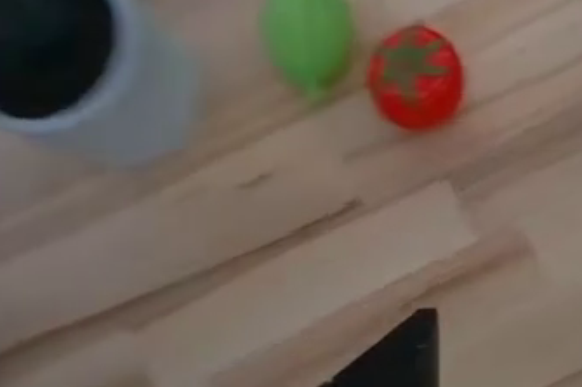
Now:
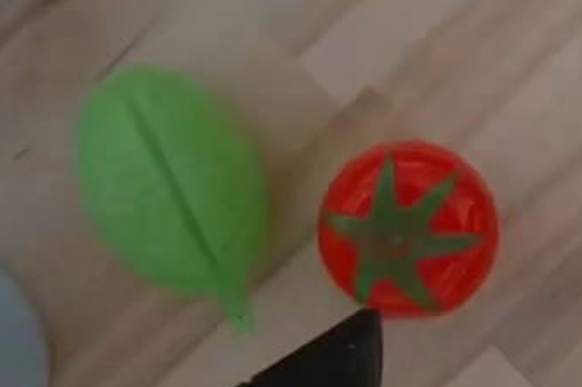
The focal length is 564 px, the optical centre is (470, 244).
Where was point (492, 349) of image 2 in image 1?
[445, 181]
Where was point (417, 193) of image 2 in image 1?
[425, 42]
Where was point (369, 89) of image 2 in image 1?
[419, 19]
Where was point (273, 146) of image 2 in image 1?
[359, 34]
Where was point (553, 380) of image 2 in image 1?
[477, 211]
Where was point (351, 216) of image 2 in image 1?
[389, 48]
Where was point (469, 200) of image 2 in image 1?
[450, 58]
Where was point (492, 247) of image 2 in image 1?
[456, 90]
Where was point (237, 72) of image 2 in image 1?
out of view
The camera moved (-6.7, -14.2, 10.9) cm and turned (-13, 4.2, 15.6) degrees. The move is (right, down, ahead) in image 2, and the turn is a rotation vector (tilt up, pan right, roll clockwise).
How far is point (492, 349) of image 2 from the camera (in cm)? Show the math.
Match in image 1: (445, 181)
Lens distortion: small
Corrected for the turn = (445, 181) rotated by (13, -4.2, -15.6) degrees = (366, 62)
Shift in y = 62 - 349 = -287 px
Pixels from centre = 62 - 244 = -182 px
Depth = (focal length * move down - pixels from centre * move ahead) / shift = (564 * (-14.2) - (-182) * 10.9) / (-287) = (-8008.8 - (-1983.8)) / (-287) = -6025 / (-287) = 21.0 cm
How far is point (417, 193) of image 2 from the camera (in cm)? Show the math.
Match in image 1: (425, 42)
Lens distortion: small
Corrected for the turn = (425, 42) rotated by (13, -4.2, -15.6) degrees = (297, -91)
Shift in y = -91 - 193 = -284 px
Pixels from centre = -91 - 244 = -335 px
Depth = (focal length * move down - pixels from centre * move ahead) / shift = (564 * (-14.2) - (-335) * 10.9) / (-284) = (-8008.8 - (-3651.5)) / (-284) = -4357.3 / (-284) = 15.3 cm
